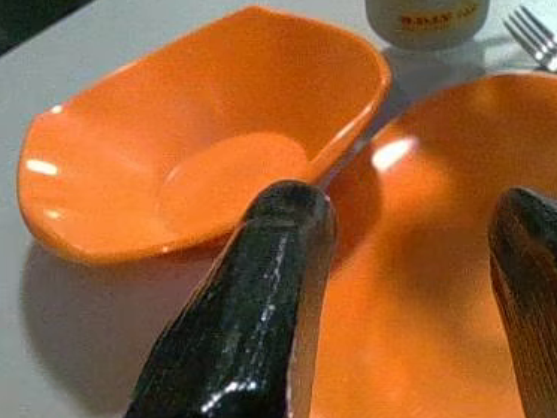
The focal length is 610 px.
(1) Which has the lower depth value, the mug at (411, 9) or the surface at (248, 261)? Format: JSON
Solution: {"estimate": "surface at (248, 261)"}
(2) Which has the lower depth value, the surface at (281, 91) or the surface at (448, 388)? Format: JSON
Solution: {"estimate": "surface at (448, 388)"}
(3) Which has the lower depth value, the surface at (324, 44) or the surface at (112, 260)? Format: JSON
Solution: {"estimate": "surface at (112, 260)"}
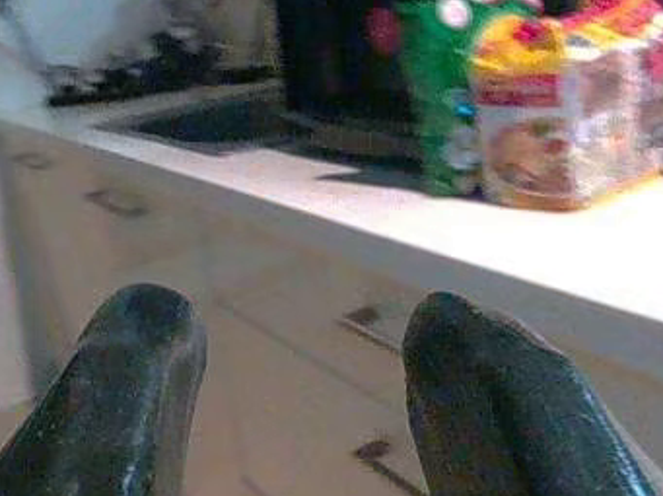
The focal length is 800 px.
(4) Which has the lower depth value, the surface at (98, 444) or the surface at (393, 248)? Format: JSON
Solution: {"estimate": "surface at (98, 444)"}
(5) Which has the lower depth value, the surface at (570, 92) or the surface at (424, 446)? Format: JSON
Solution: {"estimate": "surface at (424, 446)"}
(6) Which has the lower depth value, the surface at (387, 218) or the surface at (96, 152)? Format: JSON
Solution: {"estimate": "surface at (387, 218)"}
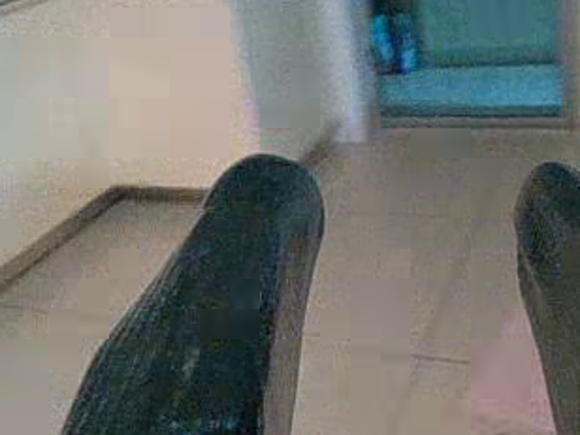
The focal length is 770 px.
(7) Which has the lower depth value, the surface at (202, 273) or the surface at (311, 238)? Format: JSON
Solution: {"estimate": "surface at (202, 273)"}
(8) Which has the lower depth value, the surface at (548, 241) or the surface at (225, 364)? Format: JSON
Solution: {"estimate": "surface at (225, 364)"}
